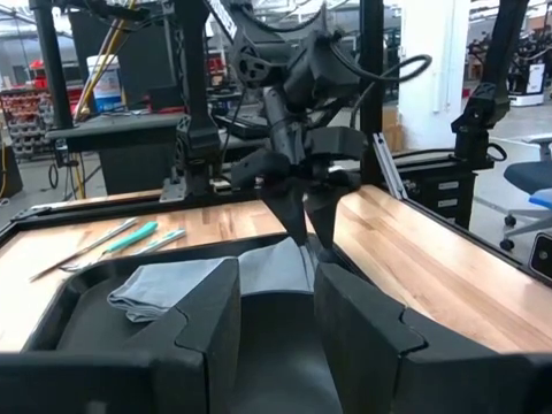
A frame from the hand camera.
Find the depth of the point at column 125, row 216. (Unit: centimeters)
71.7 cm.
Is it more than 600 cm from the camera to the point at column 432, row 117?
No.
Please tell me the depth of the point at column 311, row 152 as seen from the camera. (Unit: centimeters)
40.9 cm.
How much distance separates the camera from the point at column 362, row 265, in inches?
19.0 in.
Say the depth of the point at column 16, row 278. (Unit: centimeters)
50.4 cm.
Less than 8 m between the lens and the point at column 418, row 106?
Yes.
